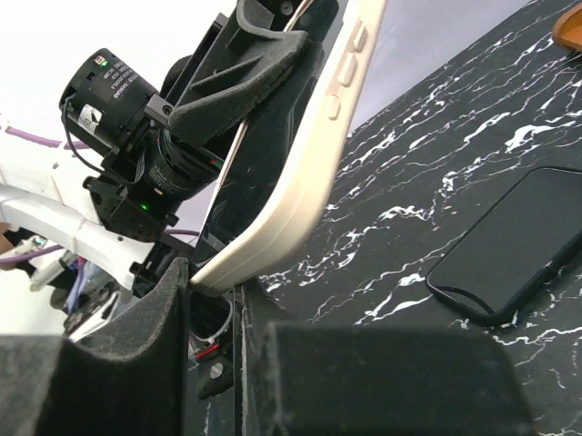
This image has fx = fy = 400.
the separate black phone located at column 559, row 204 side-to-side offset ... Right: 27 cm
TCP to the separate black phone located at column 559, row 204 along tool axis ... 12 cm
